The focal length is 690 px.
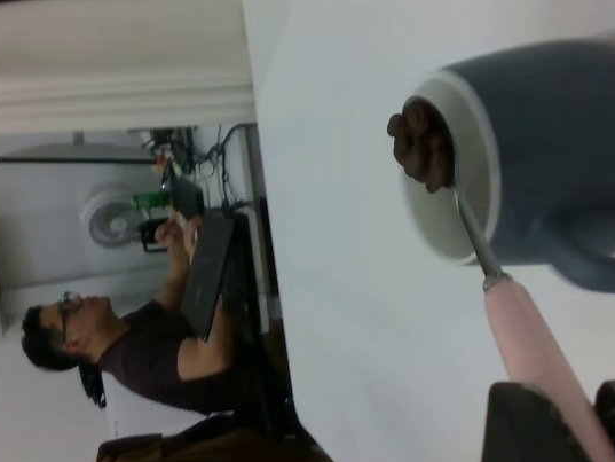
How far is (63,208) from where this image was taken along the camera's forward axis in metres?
2.814

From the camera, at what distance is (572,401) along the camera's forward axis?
12.4 cm

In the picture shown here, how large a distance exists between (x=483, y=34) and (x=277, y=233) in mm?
519

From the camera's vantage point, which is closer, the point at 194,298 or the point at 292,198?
the point at 292,198

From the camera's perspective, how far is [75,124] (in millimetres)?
879

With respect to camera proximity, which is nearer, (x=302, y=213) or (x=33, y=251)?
(x=302, y=213)

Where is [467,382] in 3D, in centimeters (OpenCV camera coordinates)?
(10.9, 10.3, 47.6)

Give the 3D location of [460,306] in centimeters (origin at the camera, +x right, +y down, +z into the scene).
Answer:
(10.2, 5.0, 46.7)

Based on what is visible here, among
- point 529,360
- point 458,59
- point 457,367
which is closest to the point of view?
point 529,360

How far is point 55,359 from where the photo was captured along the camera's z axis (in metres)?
2.255

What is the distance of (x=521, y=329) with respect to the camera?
0.144 metres

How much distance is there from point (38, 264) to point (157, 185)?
574 millimetres

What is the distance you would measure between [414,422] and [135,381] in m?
1.605

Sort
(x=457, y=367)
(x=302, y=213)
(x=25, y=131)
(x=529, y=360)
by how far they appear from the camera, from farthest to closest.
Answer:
(x=25, y=131) → (x=302, y=213) → (x=457, y=367) → (x=529, y=360)

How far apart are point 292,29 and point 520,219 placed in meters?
0.507

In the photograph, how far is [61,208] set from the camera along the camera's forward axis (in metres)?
2.811

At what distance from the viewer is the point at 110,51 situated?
0.846 meters

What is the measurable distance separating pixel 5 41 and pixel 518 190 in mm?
739

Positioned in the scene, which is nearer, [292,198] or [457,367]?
[457,367]

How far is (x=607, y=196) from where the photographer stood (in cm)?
25.6

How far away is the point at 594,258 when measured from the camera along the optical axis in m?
0.241

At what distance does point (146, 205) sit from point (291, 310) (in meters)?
1.947

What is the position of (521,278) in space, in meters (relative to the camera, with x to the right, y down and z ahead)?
(0.120, 0.027, 0.397)
